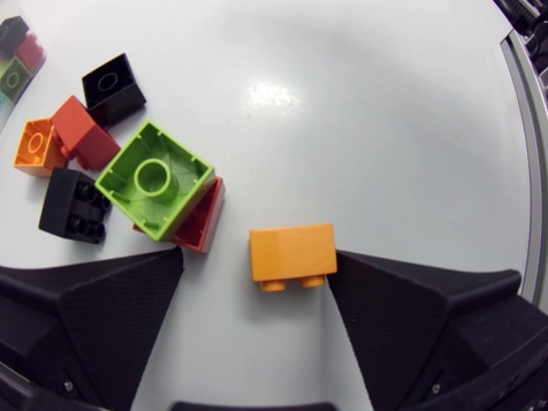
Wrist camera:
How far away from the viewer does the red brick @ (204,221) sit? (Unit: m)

Estimated at 0.105 metres.

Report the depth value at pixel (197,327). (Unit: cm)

About 11.3 centimetres from the camera.

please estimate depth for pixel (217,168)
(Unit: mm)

130 millimetres or so.

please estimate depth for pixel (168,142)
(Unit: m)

I'd estimate 0.086 metres.

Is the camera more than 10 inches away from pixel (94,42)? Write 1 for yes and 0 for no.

0

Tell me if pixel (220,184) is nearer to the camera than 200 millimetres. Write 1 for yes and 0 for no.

1

